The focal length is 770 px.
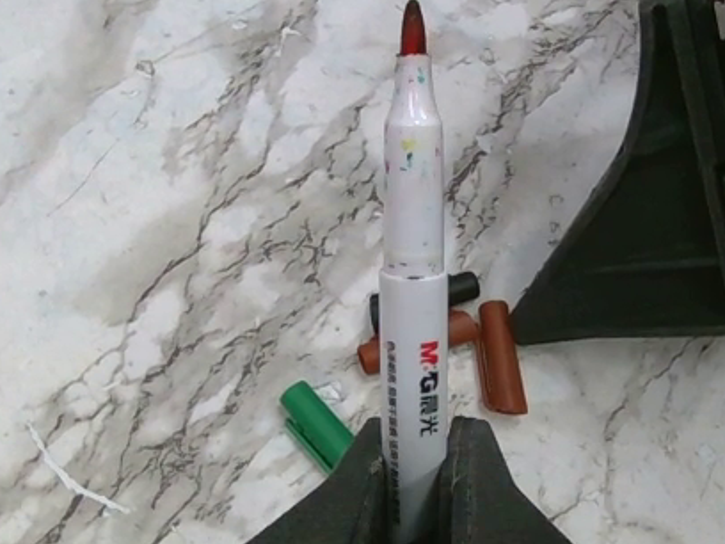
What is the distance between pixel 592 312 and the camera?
0.25 m

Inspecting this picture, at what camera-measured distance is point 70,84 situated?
0.31 metres

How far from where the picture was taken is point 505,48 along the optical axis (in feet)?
1.10

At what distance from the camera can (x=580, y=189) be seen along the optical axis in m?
0.31

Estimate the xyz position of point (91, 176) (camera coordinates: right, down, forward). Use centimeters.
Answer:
(-9.5, -3.3, 29.2)

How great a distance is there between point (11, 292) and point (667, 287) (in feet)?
0.70

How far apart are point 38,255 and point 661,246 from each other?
8.14 inches

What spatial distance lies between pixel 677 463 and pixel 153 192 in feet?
0.70

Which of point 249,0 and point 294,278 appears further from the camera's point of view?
point 249,0

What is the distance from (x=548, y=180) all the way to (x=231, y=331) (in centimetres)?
13.8

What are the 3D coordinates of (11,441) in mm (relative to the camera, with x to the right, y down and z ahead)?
(-108, 54, 251)

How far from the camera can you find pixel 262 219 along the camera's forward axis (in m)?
0.29

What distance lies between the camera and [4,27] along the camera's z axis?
0.32 metres

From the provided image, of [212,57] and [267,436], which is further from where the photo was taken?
[212,57]

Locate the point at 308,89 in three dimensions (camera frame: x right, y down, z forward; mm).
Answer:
(-20, -71, 316)

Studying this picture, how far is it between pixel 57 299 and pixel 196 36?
119mm

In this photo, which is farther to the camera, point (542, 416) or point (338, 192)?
point (338, 192)

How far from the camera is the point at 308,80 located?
12.52 inches

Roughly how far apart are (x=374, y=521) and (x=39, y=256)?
0.22 metres

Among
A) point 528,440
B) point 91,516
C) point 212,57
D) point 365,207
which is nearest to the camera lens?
point 91,516

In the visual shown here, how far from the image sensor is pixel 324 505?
0.323ft

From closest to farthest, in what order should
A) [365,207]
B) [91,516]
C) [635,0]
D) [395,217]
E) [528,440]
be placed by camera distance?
[395,217]
[91,516]
[528,440]
[365,207]
[635,0]

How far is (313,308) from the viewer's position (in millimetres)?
278
